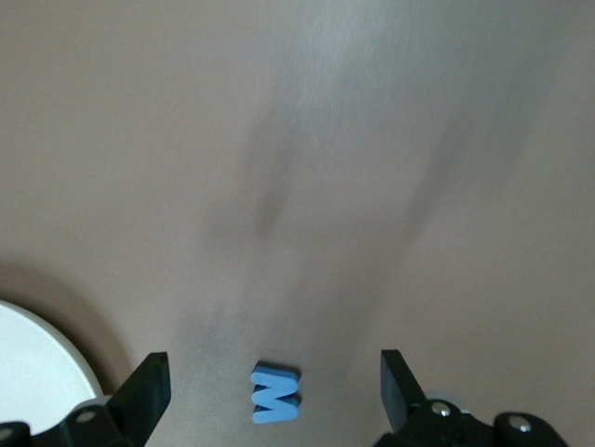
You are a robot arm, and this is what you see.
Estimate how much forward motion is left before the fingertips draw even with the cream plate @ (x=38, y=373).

approximately 8.4 cm

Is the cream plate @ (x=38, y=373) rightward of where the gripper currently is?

no

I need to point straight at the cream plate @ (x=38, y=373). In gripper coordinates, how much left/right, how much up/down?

left 17.3 cm, down 5.5 cm

